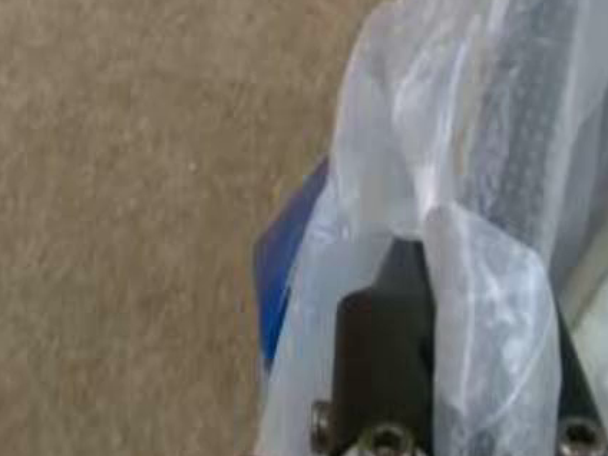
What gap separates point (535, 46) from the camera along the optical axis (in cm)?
10.8

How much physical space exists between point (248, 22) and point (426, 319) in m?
0.355

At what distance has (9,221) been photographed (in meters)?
0.382

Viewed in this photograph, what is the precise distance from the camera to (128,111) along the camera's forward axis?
41.2cm

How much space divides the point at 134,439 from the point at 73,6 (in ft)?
0.637

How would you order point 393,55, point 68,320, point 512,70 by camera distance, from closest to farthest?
point 512,70 → point 393,55 → point 68,320

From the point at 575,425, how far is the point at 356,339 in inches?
1.38

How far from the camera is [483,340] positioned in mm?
94

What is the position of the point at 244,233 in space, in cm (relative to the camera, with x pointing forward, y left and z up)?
(40.9, 3.3, -0.3)

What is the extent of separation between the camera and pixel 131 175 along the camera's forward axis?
15.82 inches

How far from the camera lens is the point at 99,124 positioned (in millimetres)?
407

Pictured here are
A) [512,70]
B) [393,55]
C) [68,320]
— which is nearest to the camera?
[512,70]

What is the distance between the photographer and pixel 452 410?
9.3 cm

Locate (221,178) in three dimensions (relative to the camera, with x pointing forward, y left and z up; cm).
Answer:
(41.4, 4.7, 2.1)

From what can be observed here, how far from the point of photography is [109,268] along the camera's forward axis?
385mm

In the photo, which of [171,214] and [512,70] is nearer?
[512,70]

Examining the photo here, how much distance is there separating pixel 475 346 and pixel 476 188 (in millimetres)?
21

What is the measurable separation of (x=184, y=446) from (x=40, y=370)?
0.078 m

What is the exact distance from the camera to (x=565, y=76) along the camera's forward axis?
106 mm

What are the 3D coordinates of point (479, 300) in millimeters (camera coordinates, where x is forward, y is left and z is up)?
(96, -25, -8)

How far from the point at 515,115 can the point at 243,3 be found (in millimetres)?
361

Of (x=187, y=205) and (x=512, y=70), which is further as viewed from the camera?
(x=187, y=205)
